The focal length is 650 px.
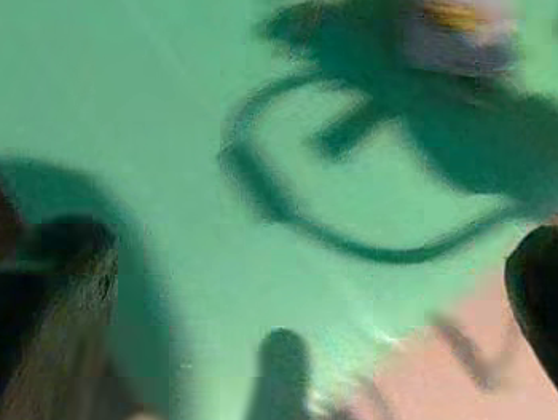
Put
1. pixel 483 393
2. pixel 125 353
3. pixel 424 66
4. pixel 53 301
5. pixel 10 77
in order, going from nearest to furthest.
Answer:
pixel 53 301, pixel 125 353, pixel 10 77, pixel 424 66, pixel 483 393

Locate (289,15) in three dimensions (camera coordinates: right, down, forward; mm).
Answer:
(4, -81, 267)

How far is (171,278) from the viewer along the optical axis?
0.212m

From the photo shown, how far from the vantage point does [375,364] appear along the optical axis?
0.704 ft

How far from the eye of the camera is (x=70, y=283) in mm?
80

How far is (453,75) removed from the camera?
0.271 meters

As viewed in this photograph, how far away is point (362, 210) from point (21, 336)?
179 millimetres

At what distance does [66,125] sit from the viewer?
22.7 centimetres

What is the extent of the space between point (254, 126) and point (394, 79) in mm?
65

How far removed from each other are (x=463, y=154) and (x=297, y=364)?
10.9cm

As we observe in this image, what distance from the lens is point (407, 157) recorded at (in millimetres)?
249

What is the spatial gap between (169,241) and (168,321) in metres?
0.027

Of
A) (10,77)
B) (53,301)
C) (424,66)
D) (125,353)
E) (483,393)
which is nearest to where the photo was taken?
(53,301)

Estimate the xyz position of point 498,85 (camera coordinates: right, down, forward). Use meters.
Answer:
(0.094, -0.053, 0.274)

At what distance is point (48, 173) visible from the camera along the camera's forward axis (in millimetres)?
219

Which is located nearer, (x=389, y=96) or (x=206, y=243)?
(x=206, y=243)

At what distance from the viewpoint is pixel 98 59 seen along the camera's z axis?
241 millimetres

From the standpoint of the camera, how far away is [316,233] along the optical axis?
22.9cm

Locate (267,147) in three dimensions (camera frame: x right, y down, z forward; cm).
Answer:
(-0.4, -2.3, 23.9)

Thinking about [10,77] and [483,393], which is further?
[483,393]

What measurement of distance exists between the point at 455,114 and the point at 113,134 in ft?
0.445

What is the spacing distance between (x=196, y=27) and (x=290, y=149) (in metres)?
0.064

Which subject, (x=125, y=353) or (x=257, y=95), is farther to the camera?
(x=257, y=95)
